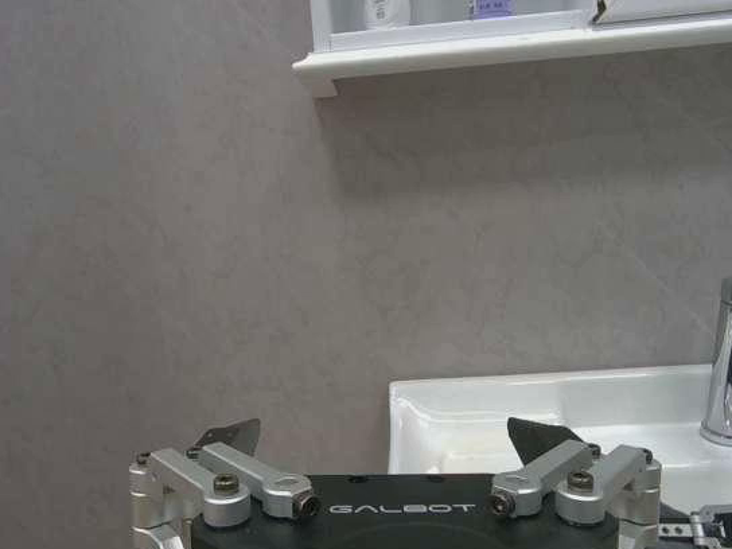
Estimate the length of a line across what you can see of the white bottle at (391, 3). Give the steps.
Physical span ≈ 4.6 cm
Opposite edges: (365, 3), (409, 3)
Apparent span = 409 − 365 = 44 px
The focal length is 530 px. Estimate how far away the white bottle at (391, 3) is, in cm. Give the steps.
Depth = focal length × physical span / apparent span = 530 × 4.6 / 44 = 55.4 cm
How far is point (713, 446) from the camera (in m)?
0.610
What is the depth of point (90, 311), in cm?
71.5
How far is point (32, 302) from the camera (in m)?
0.717
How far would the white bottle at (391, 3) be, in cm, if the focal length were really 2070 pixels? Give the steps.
Depth = focal length × physical span / apparent span = 2070 × 4.6 / 44 = 216.4 cm
